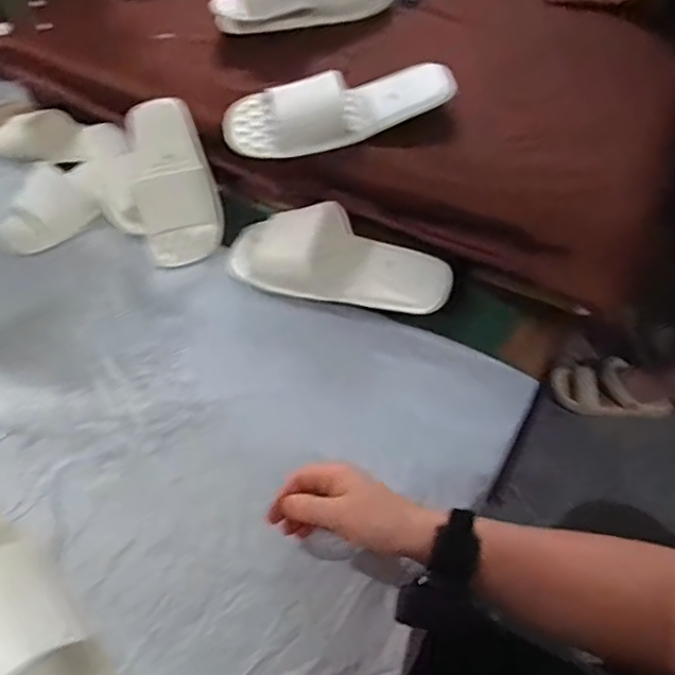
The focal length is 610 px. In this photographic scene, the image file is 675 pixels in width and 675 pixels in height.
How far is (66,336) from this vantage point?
70.3 cm

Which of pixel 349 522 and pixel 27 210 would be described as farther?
pixel 27 210

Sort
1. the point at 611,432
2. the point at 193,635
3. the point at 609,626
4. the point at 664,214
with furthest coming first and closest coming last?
the point at 611,432 → the point at 664,214 → the point at 193,635 → the point at 609,626

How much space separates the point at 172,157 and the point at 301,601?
1.875 ft

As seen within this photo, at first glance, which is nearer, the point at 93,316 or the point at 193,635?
the point at 193,635

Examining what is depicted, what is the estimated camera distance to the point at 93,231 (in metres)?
0.791

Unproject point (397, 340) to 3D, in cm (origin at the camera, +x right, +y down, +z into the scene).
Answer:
(6.7, 0.3, 68.3)

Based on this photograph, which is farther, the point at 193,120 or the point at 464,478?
the point at 193,120

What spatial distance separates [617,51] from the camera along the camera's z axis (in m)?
0.957

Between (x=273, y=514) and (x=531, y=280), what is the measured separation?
36.2 centimetres

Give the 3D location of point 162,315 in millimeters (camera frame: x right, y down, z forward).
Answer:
(-207, -26, 724)

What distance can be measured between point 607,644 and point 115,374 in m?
0.533

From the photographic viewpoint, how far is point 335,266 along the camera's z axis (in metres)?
0.708

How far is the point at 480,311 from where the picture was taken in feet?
2.352

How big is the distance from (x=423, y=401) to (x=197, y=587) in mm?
285

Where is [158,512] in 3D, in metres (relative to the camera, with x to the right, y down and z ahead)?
(-0.172, 0.168, 0.588)

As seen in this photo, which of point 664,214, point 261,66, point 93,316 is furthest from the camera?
point 664,214

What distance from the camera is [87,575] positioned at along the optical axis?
1.802 feet

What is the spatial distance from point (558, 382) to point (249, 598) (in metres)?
1.011

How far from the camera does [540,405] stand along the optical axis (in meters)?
1.380

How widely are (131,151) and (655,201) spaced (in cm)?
93.9

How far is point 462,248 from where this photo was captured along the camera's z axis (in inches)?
27.06

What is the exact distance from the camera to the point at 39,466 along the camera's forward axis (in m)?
0.610
